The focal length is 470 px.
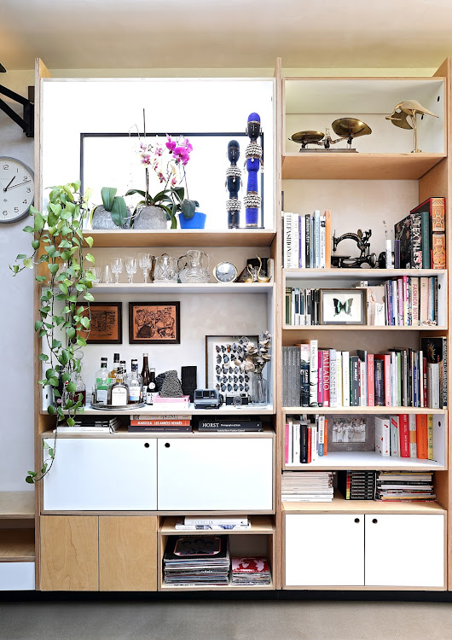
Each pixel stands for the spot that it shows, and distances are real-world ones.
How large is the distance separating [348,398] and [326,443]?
0.30m

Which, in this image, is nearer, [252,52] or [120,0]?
[120,0]

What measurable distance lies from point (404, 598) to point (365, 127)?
2445 millimetres

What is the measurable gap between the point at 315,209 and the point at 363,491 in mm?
1592

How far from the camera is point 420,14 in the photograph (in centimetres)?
233

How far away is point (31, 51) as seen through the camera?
267cm

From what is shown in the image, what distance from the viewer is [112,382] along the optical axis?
8.38 ft

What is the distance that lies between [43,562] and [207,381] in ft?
4.03

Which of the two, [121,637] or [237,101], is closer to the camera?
[121,637]

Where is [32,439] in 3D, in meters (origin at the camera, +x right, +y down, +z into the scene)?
(-1.14, 0.70, 2.77)

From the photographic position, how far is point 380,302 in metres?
2.47

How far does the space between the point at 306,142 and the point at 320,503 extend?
6.28ft

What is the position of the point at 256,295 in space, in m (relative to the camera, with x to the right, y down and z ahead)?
(0.18, -0.14, 2.72)

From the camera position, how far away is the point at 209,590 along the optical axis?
2387mm

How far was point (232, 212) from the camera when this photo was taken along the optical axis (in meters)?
2.44

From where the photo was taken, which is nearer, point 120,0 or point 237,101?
point 120,0

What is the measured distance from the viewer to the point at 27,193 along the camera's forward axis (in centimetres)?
278

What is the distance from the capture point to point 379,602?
95.0 inches

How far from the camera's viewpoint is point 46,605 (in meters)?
2.41

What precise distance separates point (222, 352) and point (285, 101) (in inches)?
55.0

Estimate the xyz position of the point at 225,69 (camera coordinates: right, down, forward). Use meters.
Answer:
(0.00, -1.50, 2.82)
